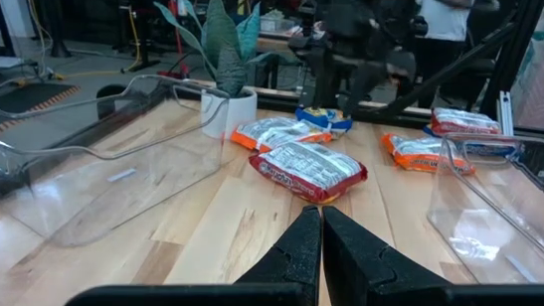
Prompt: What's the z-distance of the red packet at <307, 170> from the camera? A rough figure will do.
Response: 43 centimeters

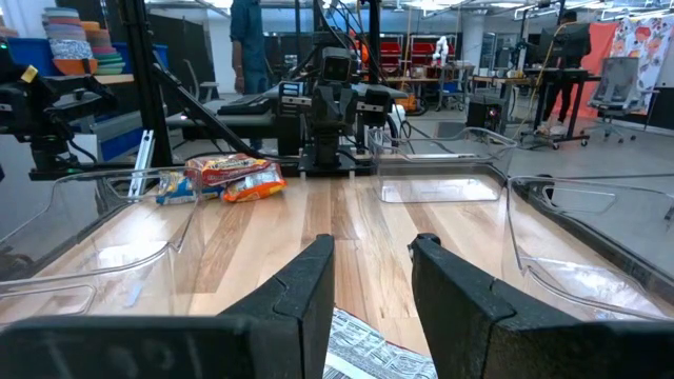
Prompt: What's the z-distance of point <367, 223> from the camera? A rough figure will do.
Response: 54 centimeters

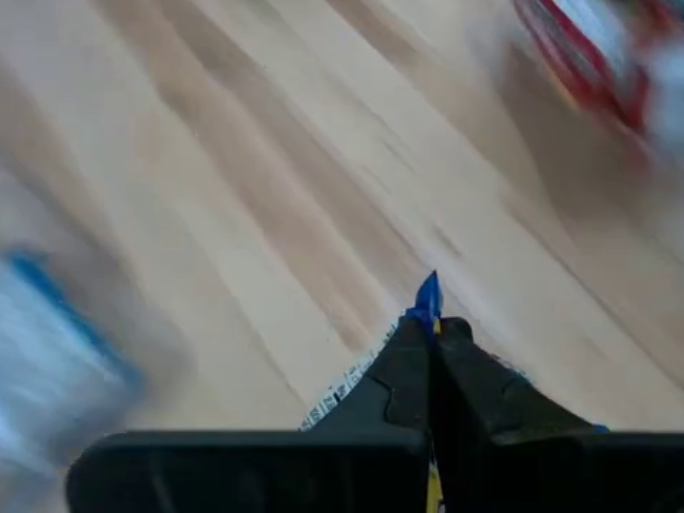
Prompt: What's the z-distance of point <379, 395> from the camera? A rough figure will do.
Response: 7 centimeters

